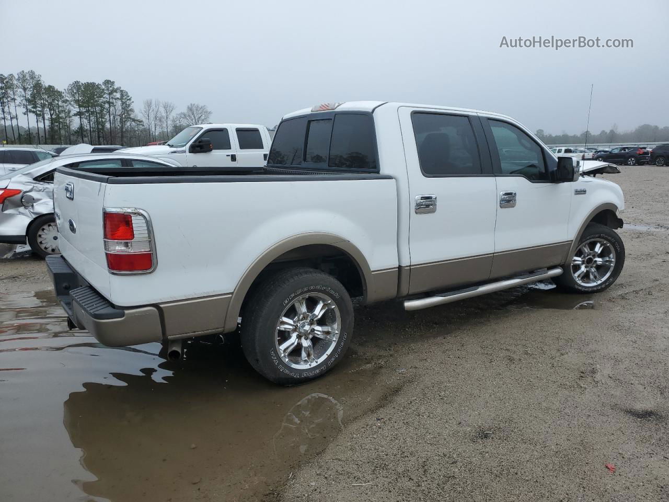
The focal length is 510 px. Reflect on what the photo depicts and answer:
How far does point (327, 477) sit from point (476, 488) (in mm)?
748

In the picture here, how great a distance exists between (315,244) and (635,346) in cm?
282

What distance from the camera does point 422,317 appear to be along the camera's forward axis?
17.0 feet

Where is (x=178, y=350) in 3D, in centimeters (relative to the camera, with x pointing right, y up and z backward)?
(-97, -61, -316)

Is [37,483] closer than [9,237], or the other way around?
[37,483]

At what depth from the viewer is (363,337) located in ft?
15.2

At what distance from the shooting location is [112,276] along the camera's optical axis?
289 cm

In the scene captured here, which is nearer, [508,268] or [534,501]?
[534,501]

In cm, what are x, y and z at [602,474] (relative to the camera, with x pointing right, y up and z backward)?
(138, -115, -263)

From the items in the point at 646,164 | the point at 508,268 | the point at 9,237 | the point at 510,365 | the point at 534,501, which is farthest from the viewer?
the point at 646,164

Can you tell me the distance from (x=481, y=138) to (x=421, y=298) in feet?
5.06

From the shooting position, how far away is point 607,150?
4884 cm

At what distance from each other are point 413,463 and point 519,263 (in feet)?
9.08

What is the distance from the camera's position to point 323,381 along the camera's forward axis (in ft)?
12.3

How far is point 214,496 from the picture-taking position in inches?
98.9

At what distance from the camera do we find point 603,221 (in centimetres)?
604

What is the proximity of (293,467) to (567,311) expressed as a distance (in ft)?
12.0

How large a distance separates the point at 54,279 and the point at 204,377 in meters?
1.28

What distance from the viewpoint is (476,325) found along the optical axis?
4914 mm

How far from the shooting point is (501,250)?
15.4 ft

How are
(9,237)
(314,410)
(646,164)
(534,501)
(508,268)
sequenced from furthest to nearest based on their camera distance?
(646,164) → (9,237) → (508,268) → (314,410) → (534,501)

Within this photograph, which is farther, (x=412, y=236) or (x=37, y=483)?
(x=412, y=236)

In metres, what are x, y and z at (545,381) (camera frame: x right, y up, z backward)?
(1.51, -0.93, -3.64)
